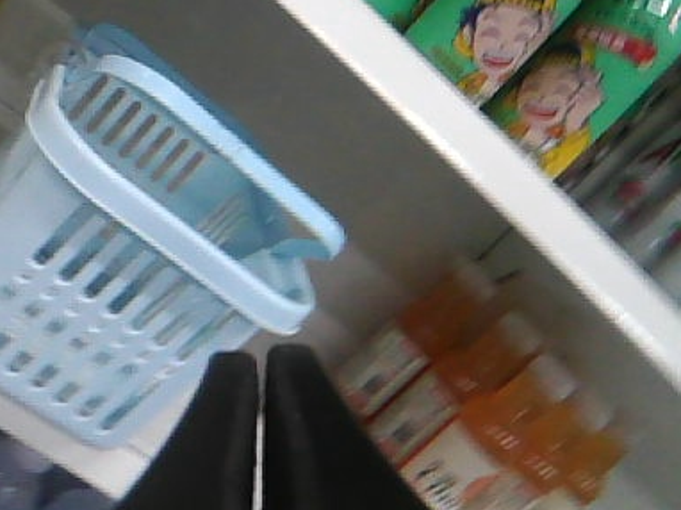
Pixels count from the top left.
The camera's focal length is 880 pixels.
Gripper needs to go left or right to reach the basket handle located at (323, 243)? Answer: right
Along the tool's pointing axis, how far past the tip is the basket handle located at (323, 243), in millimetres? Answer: 353 mm
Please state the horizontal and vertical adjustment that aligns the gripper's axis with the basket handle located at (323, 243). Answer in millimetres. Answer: right: 43 mm, down: 141 mm
